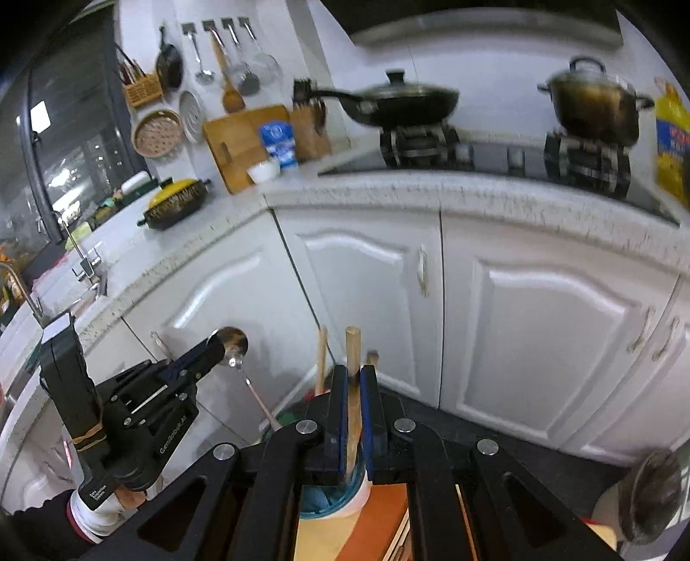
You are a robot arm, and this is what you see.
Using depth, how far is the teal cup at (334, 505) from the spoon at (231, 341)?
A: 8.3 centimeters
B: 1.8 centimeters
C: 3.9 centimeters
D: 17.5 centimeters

D

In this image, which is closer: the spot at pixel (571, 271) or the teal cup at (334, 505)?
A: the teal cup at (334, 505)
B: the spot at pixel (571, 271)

A

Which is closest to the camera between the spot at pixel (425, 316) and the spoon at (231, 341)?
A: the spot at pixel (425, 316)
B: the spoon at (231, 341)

B

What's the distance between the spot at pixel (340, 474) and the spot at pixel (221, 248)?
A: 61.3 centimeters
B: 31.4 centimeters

A

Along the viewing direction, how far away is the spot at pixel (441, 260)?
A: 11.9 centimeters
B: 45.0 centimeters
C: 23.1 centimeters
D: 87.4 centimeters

B

